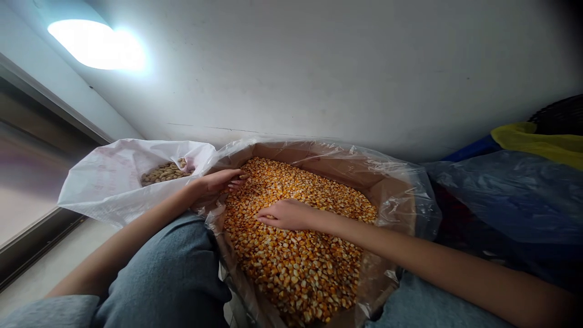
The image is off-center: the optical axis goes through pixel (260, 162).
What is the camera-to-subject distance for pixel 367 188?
460mm

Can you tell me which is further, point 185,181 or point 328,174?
point 328,174

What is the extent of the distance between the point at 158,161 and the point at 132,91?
0.30m

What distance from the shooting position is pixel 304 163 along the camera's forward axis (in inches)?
20.48

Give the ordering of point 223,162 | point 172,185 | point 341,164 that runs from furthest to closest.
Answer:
point 341,164
point 223,162
point 172,185

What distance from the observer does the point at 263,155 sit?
1.587ft

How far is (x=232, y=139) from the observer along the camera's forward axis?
0.54m

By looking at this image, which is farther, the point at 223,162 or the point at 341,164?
the point at 341,164

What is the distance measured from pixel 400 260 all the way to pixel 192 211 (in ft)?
1.09

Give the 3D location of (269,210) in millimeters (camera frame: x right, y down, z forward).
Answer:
(16, 114, 259)

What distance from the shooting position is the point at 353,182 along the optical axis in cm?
48.1

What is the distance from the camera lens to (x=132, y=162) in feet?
1.54

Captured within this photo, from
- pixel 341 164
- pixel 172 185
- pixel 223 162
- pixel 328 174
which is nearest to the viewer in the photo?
pixel 172 185

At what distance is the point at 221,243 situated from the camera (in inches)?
9.18

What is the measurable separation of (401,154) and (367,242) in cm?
41.7

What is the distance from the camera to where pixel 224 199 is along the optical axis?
1.224ft

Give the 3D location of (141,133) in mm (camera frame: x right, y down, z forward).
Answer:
(-520, -171, 628)

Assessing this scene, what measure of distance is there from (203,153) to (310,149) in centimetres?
39.0

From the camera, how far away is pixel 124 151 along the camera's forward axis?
477 millimetres

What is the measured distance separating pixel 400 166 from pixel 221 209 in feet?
1.46

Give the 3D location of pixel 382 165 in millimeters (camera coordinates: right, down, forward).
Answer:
(315, 10, 368)

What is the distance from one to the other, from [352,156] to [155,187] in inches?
19.90
